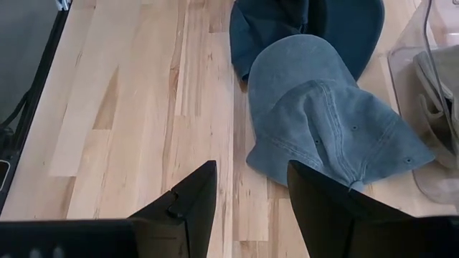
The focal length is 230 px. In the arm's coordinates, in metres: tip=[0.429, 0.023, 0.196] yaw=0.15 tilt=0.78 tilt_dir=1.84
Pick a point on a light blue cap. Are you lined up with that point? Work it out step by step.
Light blue cap: at (323, 122)
Going straight down, the gripper lands at: (260, 208)
Offset right in the image ≈ 0.078 m
Offset up in the image ≈ 0.089 m
Image right, in the arm's axes = (cos(yaw), sin(yaw)) = (cos(0.15), sin(0.15)) = (0.989, 0.149)
Image up, in the arm's axes = (-sin(yaw), cos(yaw)) = (-0.149, 0.989)
Move = offset right × image right + offset up × image up = 0.078 × (0.989, 0.149) + 0.089 × (-0.149, 0.989) = (0.064, 0.100) m
Goal = tip + move = (0.429, 0.023) + (0.064, 0.100) = (0.493, 0.123) m
Length of the move = √(0.064² + 0.100²) = 0.119 m
Lined up (within 0.02 m)? 0.119 ≥ 0.02, so no
